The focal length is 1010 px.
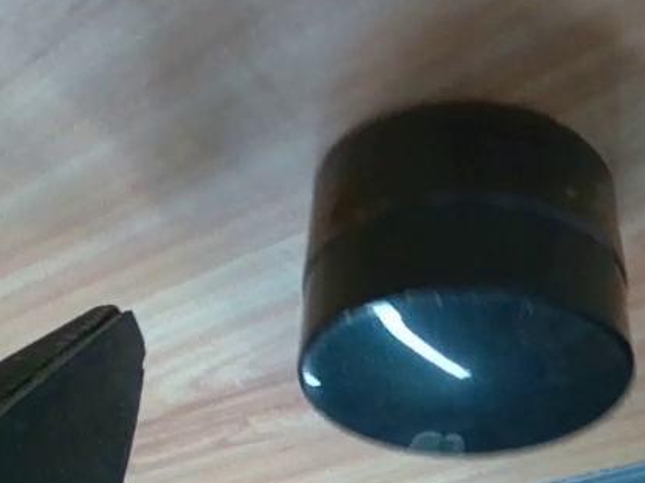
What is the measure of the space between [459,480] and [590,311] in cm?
12.0

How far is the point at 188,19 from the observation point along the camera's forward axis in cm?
13.0

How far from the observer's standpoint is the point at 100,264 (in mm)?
174

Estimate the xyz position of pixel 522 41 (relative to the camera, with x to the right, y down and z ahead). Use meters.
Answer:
(0.026, -0.026, 0.128)

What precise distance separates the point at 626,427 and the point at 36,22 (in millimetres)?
141

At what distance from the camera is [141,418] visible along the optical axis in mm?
218

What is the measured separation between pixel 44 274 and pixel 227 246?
3.4 centimetres

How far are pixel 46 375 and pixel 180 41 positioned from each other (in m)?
0.046

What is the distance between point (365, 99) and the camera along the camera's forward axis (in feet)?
0.454

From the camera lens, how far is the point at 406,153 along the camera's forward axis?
13.4 cm

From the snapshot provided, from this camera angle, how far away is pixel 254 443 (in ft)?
0.731

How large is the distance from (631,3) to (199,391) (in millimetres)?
121

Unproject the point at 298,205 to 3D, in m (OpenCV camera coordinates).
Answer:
(-0.003, -0.006, 0.158)

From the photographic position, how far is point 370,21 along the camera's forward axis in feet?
0.418

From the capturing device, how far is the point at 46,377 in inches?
4.71

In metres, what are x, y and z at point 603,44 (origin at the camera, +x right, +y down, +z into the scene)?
(0.036, -0.025, 0.127)

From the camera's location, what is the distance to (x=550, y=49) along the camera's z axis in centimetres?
12.8
